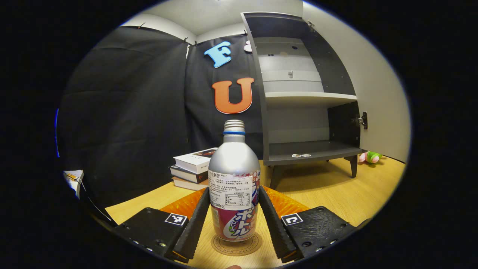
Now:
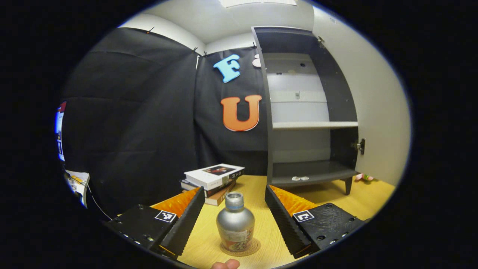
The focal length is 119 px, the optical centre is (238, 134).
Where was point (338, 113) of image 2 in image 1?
[333, 90]
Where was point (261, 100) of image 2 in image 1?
[253, 82]
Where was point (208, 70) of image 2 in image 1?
[199, 58]
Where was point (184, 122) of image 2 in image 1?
[175, 109]
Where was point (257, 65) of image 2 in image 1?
[248, 50]
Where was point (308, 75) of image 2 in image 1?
[300, 56]
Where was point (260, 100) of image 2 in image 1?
[253, 82]
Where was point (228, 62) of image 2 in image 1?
[219, 48]
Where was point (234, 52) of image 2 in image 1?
[225, 40]
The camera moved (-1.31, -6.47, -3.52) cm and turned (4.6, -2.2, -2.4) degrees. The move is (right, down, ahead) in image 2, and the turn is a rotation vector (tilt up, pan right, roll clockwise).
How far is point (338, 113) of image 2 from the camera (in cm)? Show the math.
Same point in image 1: (333, 90)
Lens distortion: too large to triangulate
Depth by eye ≈ 42.5 cm
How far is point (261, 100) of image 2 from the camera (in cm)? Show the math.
Same point in image 1: (253, 82)
Lens distortion: too large to triangulate
Depth by eye ≈ 80.8 cm
